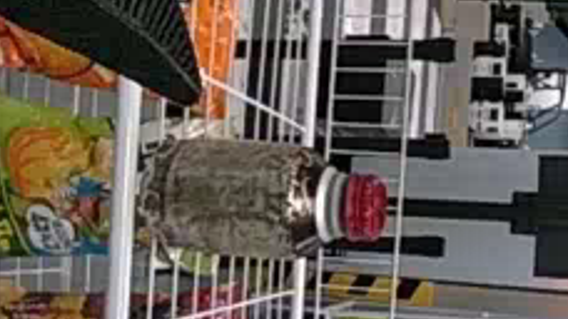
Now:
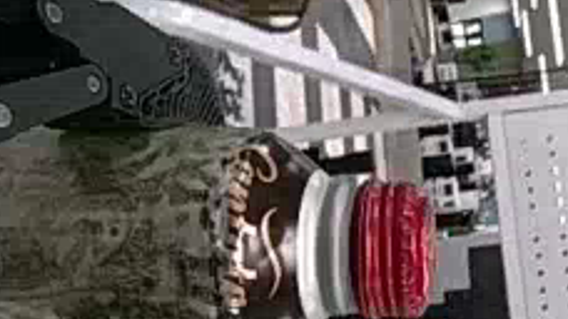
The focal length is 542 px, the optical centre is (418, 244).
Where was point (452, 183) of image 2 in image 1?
[498, 108]
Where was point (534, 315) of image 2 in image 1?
out of view
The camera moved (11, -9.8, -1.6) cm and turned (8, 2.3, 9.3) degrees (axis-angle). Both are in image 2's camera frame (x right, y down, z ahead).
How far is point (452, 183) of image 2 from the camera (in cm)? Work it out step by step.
Same point in image 1: (498, 108)
Lens distortion: small
With the camera's turn undone = (498, 108) rotated by (-8, -2.3, -9.3) degrees = (458, 177)
Shift in x = 458 − 452 = 6 px, too small to triangulate
Depth ≈ 890.6 cm
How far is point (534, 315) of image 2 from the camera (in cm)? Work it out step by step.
Same point in image 1: out of view, so can't triangulate
Depth ≈ 50.2 cm
